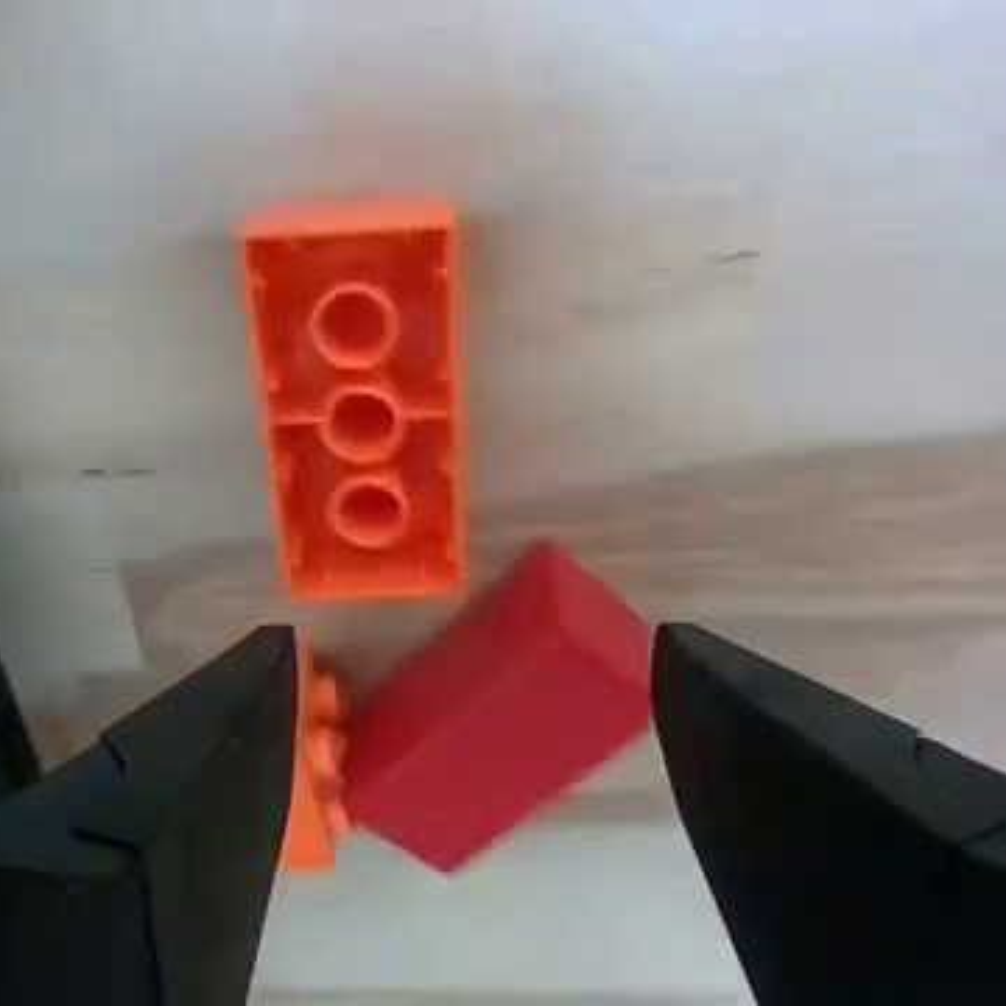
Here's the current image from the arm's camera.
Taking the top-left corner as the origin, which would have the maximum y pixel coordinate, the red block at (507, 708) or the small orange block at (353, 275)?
the red block
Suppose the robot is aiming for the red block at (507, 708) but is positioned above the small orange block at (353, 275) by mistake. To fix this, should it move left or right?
right
